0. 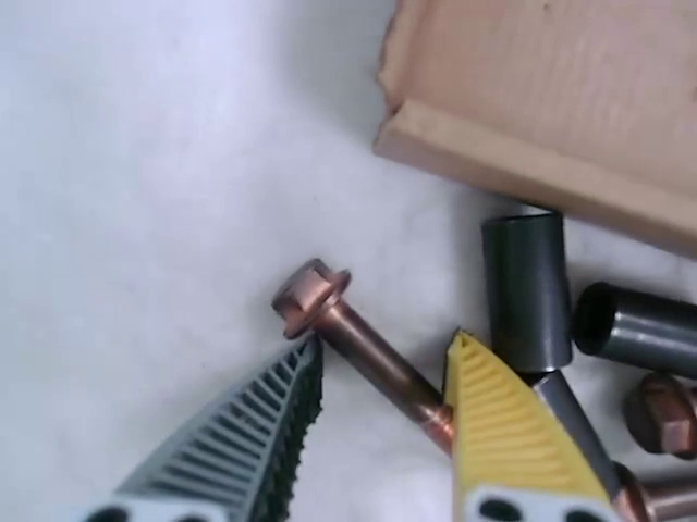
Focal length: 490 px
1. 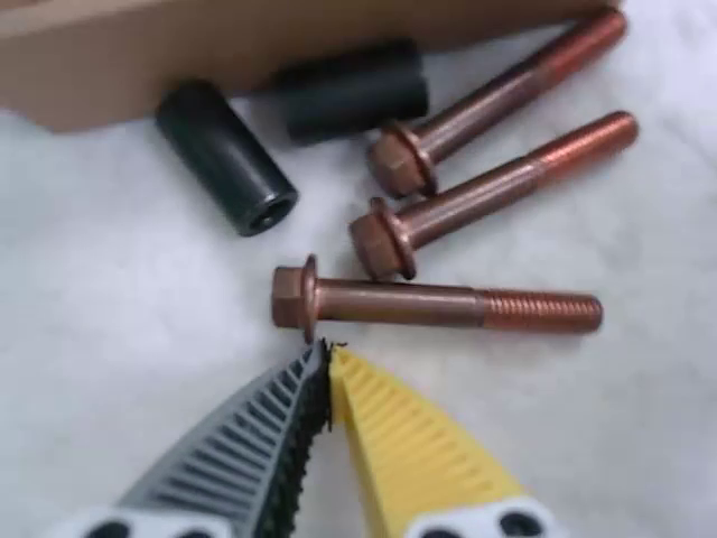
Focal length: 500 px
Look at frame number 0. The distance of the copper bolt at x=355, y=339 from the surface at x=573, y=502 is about 7 cm.
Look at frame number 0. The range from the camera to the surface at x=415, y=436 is 16 cm.
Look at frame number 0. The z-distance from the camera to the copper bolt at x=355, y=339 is 13 cm.
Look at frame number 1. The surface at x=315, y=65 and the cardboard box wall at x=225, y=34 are 3 cm apart.
